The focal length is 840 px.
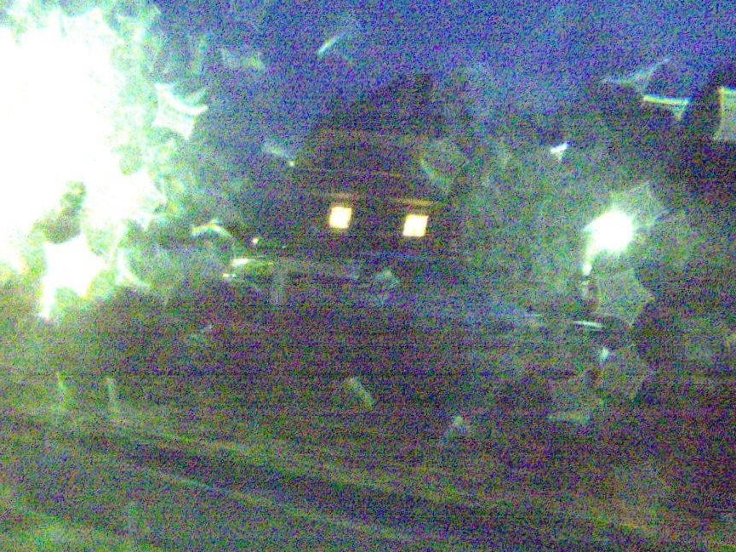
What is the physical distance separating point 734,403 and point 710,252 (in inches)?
854

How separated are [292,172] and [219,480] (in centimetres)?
3103

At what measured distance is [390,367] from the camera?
12409 millimetres

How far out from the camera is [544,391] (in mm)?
11902

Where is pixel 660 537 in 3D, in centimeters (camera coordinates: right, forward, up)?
(386, 1112, -335)

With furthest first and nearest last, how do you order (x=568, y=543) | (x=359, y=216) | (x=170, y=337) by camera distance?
(x=359, y=216)
(x=170, y=337)
(x=568, y=543)

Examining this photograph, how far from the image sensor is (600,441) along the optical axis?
1159cm

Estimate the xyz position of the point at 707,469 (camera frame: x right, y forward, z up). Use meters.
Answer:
(4.48, 11.24, -2.47)

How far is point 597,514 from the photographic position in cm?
1136

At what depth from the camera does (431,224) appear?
131 ft

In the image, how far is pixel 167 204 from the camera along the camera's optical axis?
1614 centimetres

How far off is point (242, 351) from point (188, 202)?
4.22 metres

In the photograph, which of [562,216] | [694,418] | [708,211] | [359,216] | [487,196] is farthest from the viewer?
[562,216]

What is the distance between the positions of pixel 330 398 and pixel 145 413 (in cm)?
302

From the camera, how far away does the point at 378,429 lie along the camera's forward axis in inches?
483

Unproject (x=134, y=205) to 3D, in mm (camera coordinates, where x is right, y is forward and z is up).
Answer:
(-4582, 16317, 1324)

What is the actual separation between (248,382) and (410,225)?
27.9 m

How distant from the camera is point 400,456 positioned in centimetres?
1208

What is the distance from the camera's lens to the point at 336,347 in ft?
41.4

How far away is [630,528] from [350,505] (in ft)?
13.1

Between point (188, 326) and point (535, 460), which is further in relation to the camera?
point (188, 326)

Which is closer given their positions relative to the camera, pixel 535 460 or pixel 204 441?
pixel 535 460

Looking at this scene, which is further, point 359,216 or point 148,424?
point 359,216
